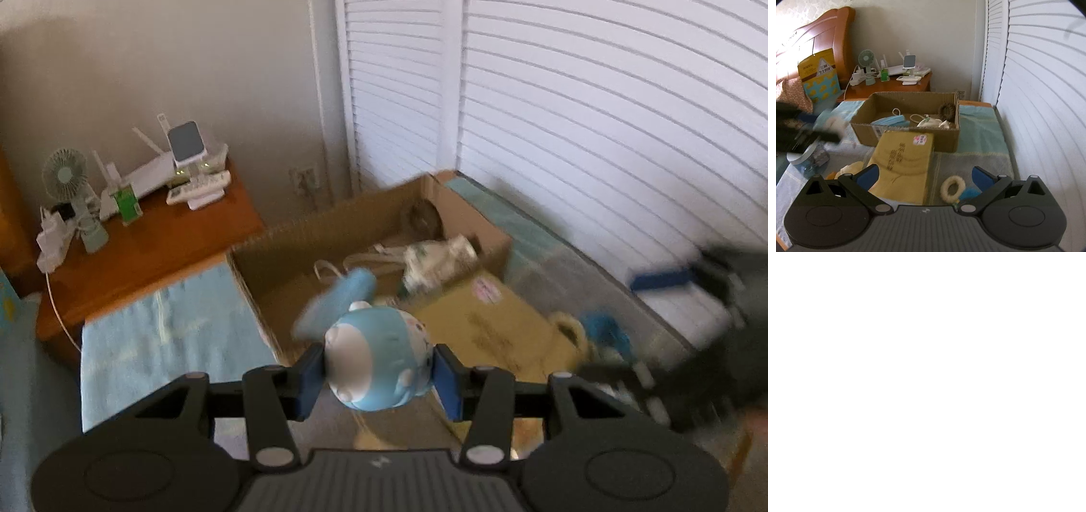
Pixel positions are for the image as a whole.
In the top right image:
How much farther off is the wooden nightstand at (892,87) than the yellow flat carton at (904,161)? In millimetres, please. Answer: Around 504 millimetres
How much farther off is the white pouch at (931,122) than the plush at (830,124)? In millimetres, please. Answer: Around 156 millimetres
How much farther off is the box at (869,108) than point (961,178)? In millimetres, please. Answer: Around 128 millimetres
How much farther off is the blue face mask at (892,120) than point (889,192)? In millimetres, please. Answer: Around 142 millimetres
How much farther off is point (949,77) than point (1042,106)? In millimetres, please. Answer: Around 742 millimetres
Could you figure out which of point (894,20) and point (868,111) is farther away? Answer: Point (894,20)
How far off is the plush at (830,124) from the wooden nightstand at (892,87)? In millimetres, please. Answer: Around 607 millimetres
